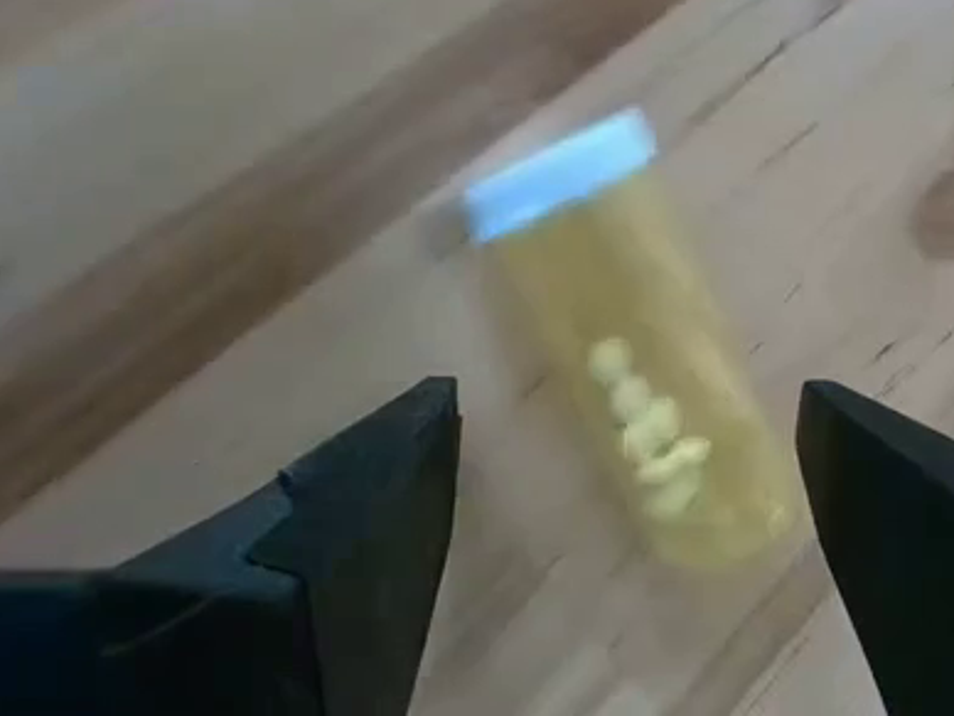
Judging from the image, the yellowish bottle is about 7 cm long.
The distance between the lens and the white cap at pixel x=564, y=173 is 12 cm.
